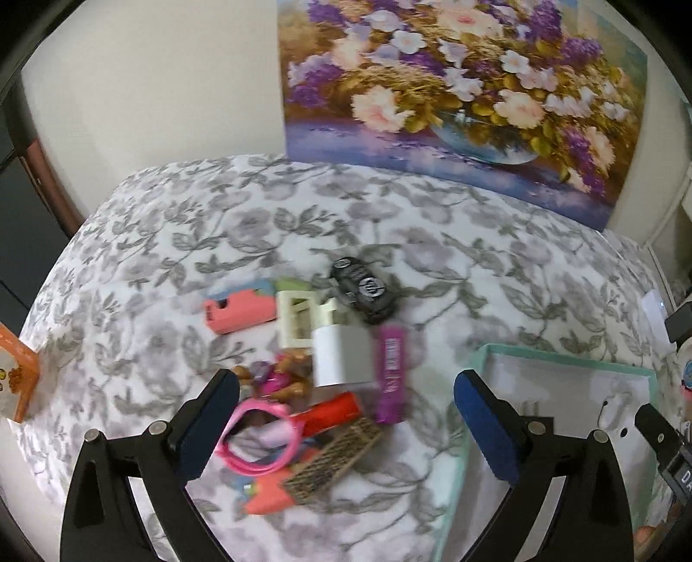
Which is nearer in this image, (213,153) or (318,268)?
(318,268)

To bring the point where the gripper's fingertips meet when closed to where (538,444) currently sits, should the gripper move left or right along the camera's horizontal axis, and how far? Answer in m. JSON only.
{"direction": "right", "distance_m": 0.058}

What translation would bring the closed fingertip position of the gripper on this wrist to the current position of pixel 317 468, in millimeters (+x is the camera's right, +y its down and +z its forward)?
(-16, 68, 5)

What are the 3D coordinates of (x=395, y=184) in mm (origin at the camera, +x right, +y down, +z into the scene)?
(72, -158, 347)

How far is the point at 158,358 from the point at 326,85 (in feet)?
1.333

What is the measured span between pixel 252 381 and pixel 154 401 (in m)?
0.118

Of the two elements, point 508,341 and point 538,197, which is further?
point 538,197

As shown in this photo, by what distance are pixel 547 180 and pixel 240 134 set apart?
1.746 ft

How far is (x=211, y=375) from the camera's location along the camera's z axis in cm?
20.8

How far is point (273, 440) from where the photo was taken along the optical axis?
0.162 meters

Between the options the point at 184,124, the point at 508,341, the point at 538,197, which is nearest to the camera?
the point at 508,341

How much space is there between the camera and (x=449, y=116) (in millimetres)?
284

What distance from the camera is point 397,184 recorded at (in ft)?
1.136

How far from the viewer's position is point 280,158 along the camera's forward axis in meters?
0.404

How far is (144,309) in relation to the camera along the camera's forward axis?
0.244m

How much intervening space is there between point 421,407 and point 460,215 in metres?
0.244

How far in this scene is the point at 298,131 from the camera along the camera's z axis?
0.355m

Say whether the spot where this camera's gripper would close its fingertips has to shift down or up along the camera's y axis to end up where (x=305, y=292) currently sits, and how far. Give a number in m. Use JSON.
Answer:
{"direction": "up", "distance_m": 0.039}

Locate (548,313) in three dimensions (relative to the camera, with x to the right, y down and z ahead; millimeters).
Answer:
(222, 18, 228)

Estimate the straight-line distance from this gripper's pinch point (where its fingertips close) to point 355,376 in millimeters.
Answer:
52

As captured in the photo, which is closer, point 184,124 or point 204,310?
point 204,310

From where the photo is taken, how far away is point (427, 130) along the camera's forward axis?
31.1 centimetres

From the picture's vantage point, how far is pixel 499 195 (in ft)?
1.112

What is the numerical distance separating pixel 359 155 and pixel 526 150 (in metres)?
0.259

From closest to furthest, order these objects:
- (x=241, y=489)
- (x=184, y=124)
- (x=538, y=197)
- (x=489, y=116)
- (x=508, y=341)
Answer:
(x=241, y=489) → (x=508, y=341) → (x=489, y=116) → (x=538, y=197) → (x=184, y=124)

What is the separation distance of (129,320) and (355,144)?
39.2cm

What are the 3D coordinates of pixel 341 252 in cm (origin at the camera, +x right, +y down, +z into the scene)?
(-0.3, -4.4, 26.2)
